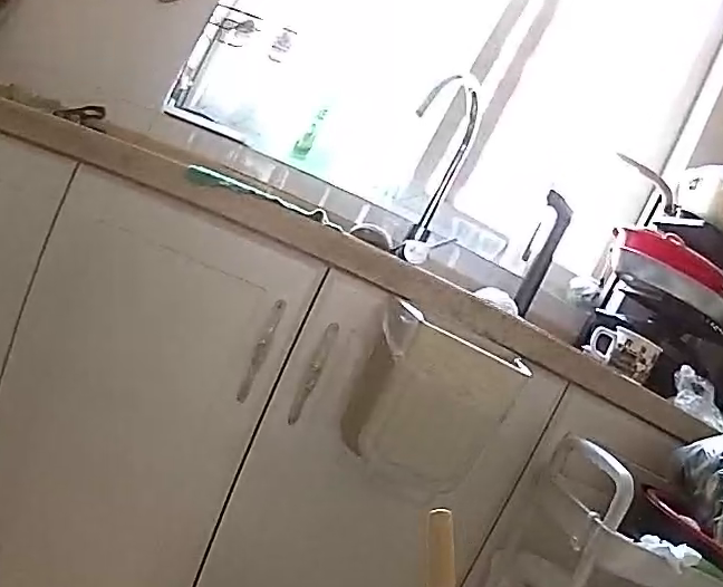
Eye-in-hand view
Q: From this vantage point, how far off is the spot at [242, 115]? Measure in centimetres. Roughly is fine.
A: Somewhere near 145 centimetres.
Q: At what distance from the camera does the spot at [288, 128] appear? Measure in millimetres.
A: Somewhere near 1452 millimetres.
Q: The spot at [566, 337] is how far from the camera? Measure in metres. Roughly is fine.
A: About 1.39 metres.
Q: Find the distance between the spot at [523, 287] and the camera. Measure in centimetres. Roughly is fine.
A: Roughly 134 centimetres.
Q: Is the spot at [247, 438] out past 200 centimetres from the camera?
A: Nope
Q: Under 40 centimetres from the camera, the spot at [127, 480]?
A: Nope
